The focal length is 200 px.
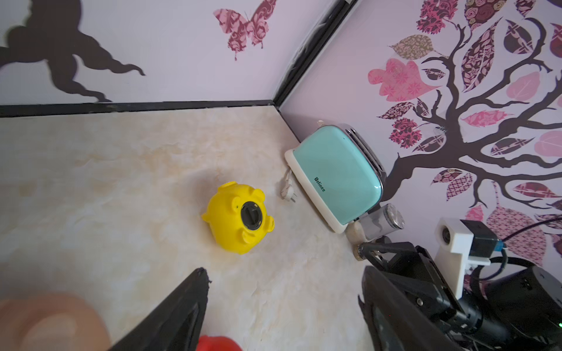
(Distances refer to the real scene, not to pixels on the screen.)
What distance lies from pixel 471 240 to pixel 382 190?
28.7cm

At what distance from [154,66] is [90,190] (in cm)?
26.4

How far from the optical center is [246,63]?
0.586 meters

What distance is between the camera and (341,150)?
20.65 inches

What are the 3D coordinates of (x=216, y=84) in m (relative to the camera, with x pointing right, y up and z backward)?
(-0.191, 0.226, -0.566)

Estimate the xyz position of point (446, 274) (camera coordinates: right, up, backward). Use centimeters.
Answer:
(20.8, -12.7, -25.0)

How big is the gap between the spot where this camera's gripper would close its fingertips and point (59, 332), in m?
0.208

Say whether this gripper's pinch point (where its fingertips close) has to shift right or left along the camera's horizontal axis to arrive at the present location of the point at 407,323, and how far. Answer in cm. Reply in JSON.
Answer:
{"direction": "right", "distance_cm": 3.9}

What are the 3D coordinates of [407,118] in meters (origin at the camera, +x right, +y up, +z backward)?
(0.382, 0.143, -0.603)

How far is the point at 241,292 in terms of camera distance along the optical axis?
1.157 feet

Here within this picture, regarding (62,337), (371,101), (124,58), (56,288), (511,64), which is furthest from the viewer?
(371,101)

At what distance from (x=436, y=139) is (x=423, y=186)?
14.0 centimetres

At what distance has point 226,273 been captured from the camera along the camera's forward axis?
355 mm

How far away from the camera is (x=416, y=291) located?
235mm

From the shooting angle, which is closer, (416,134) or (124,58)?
(124,58)

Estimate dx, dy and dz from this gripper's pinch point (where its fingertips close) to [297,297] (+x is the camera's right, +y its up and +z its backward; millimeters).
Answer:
(30, -206, -319)

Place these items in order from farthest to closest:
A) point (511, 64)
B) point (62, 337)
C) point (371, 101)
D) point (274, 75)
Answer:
1. point (274, 75)
2. point (371, 101)
3. point (511, 64)
4. point (62, 337)

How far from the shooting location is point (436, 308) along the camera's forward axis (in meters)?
0.229

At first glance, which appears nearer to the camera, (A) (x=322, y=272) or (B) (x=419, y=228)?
(A) (x=322, y=272)

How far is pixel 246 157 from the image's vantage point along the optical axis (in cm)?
53.7

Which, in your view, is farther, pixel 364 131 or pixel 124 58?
pixel 364 131

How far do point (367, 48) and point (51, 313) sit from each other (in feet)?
2.616

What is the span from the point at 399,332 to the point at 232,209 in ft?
0.908

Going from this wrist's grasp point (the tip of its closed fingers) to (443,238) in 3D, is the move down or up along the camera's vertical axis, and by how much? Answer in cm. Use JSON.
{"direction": "down", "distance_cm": 3.5}

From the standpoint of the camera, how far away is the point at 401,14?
0.552m

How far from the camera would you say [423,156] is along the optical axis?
1.973 feet

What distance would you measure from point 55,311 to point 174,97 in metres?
0.450
